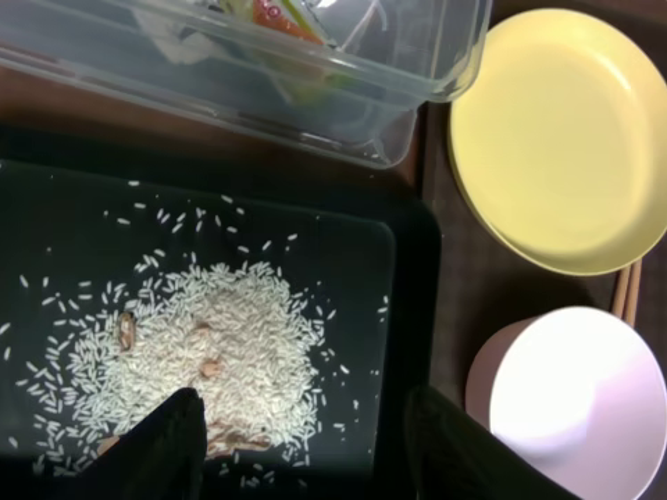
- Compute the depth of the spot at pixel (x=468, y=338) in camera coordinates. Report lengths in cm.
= 30.3
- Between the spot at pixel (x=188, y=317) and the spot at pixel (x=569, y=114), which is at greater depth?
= spot at pixel (x=569, y=114)
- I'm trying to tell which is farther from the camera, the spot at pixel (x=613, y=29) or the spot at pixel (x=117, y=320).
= spot at pixel (x=613, y=29)
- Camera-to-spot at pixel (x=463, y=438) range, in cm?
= 7.1
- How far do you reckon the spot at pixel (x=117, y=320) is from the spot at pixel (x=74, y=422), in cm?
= 5.9
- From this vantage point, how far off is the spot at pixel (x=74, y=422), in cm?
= 23.3
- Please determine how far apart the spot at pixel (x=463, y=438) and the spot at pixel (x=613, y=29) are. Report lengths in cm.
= 36.8
